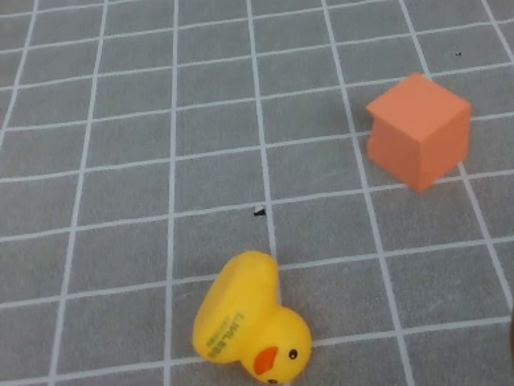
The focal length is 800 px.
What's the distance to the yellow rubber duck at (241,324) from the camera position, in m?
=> 0.306
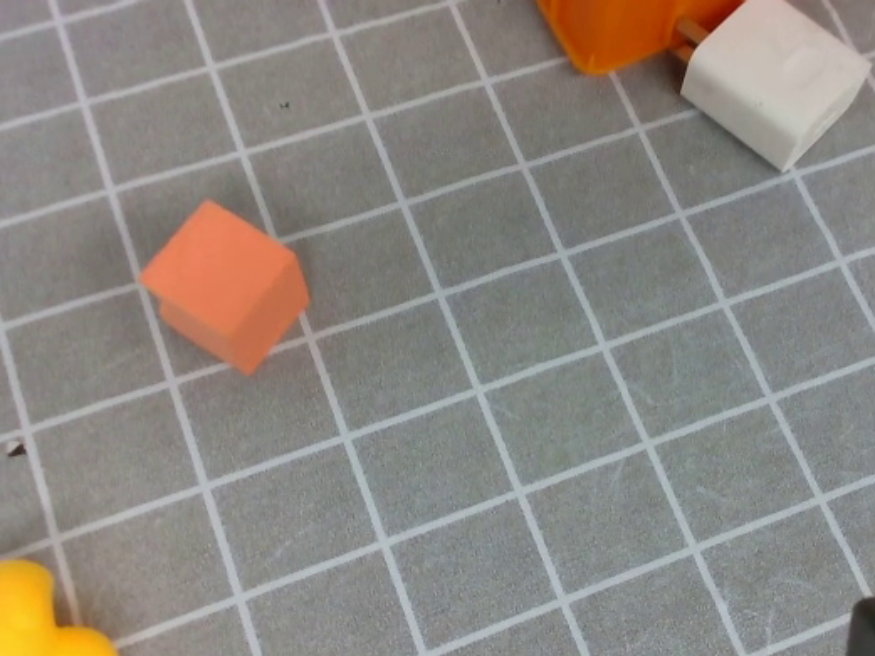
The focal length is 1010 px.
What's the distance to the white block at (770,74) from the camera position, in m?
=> 0.402
